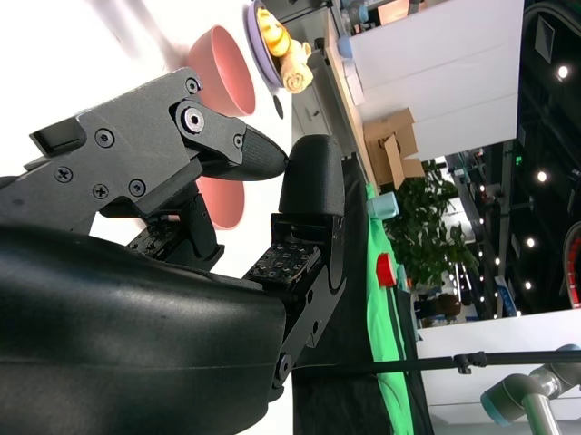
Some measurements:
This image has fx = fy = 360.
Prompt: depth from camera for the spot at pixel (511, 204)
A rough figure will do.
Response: 4581 mm

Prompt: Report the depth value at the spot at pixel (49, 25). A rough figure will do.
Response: 278 mm

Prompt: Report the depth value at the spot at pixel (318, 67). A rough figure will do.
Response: 1824 mm

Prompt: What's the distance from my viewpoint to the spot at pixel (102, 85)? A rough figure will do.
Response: 316 mm

